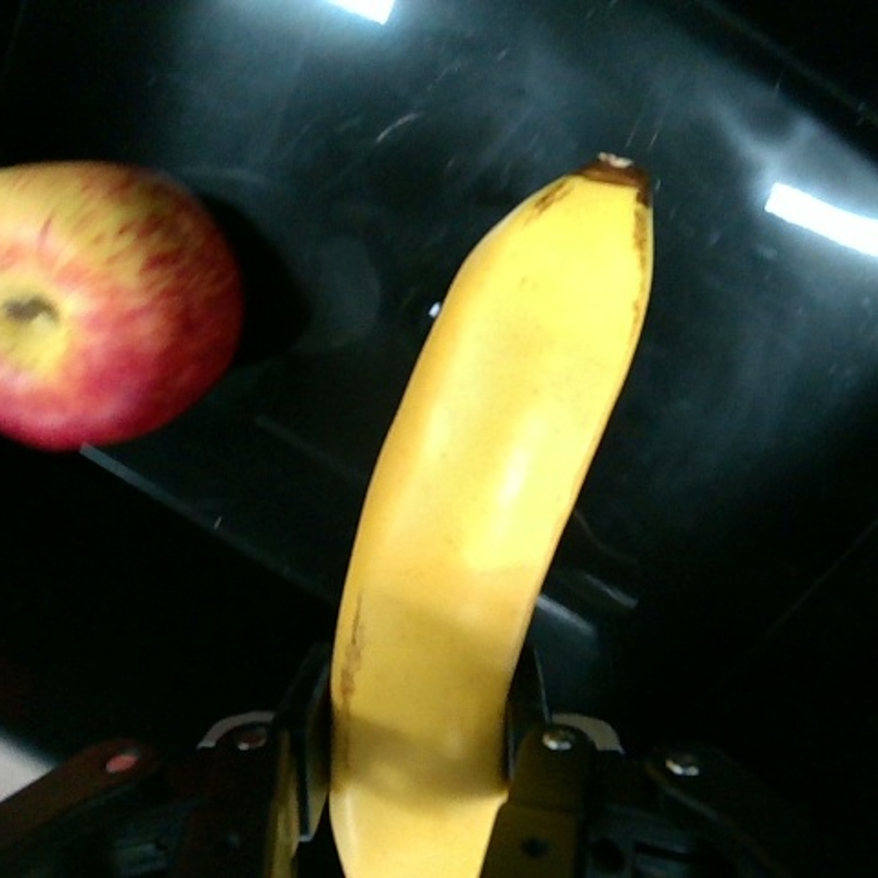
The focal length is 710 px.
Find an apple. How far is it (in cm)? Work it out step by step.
Pixel: (77, 288)
Edge pixels: (78, 161), (78, 447)
Size in the image = 447 - 161 = 286 px
Physical size: about 6.9 cm
Depth = focal length * physical size / size in the image = 710 * 6.9 / 286 = 17.1 cm
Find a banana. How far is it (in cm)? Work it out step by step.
Pixel: (516, 383)
Edge pixels: (369, 484), (557, 539)
Size in the image = sqrt((557 - 369)^2 + (539 - 484)^2) = 196 px
Physical size: about 3.6 cm
Depth = focal length * physical size / size in the image = 710 * 3.6 / 196 = 13.0 cm
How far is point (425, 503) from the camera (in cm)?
12.5
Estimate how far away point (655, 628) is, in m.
0.243
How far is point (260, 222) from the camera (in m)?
0.214
